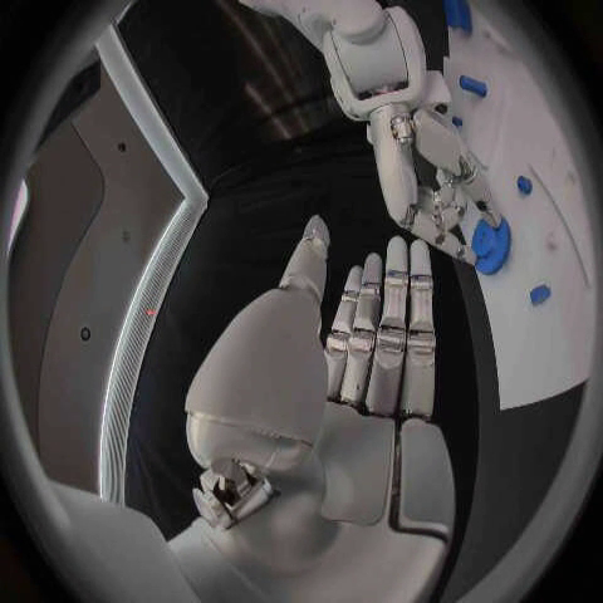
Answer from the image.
Prompt: does the camera sit more than 10 ft from point x=177, y=207
Yes or no?
Response: no

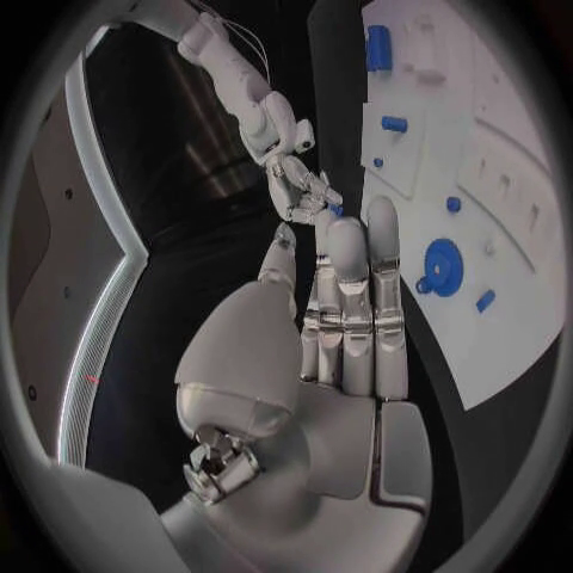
Prompt: does the camera sit more than 1 ft from point x=281, y=167
Yes or no?
Response: no

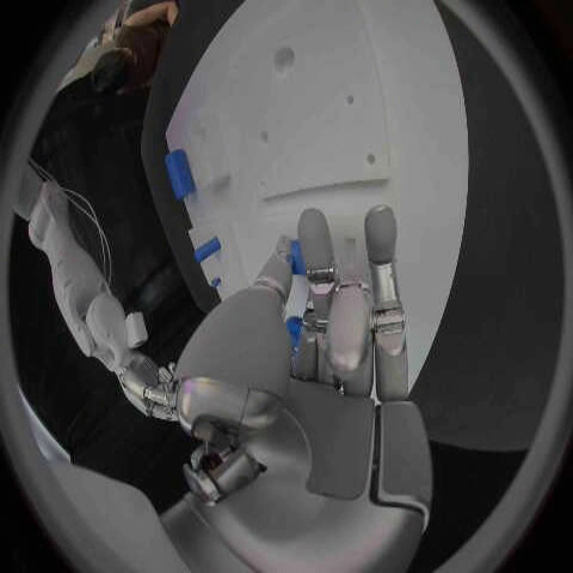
Prompt: does the camera sit more than 0.49 ft from point x=384, y=128
Yes or no?
Response: no

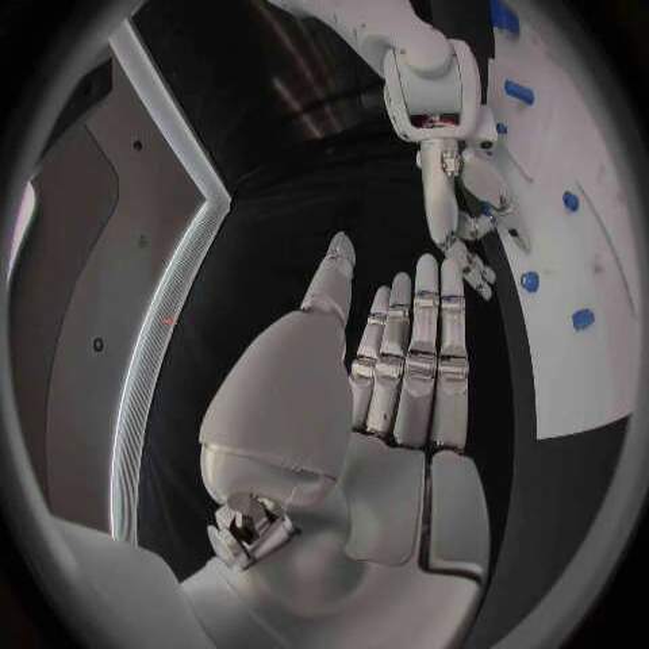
Prompt: does the camera sit more than 2 ft from point x=185, y=169
Yes or no?
Response: yes

